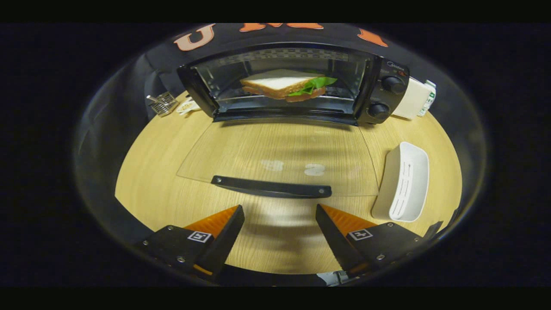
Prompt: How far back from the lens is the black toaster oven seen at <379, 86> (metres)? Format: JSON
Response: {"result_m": 0.133}

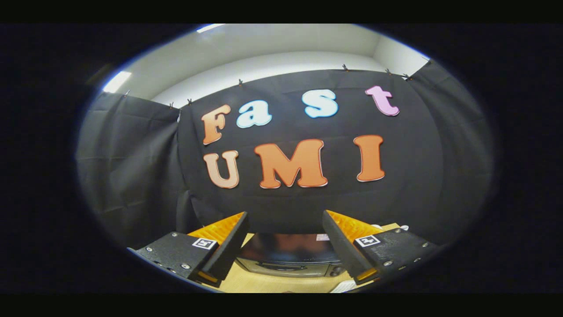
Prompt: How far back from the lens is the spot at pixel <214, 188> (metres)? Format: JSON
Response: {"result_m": 0.871}

